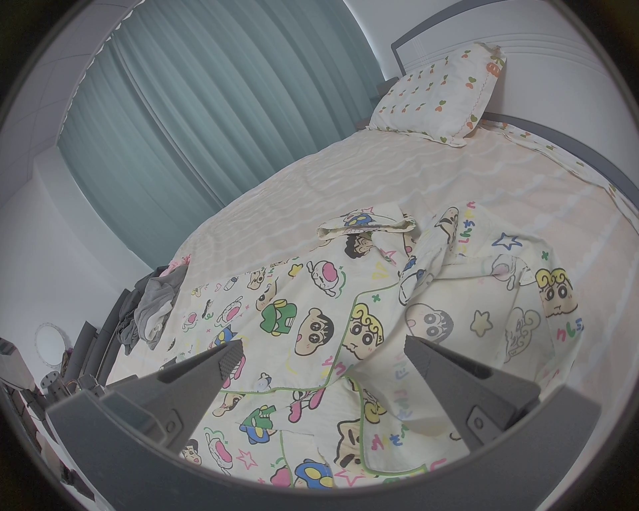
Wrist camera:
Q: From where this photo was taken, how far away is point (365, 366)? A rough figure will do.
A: About 0.13 meters from the camera.
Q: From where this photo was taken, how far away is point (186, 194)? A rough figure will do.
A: About 1.31 meters from the camera.
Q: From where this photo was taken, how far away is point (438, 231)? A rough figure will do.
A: About 0.13 meters from the camera.
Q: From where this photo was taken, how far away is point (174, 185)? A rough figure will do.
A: About 1.24 meters from the camera.
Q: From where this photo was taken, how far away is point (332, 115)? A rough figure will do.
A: About 1.09 meters from the camera.
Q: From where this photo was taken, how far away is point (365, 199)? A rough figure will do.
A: About 0.32 meters from the camera.
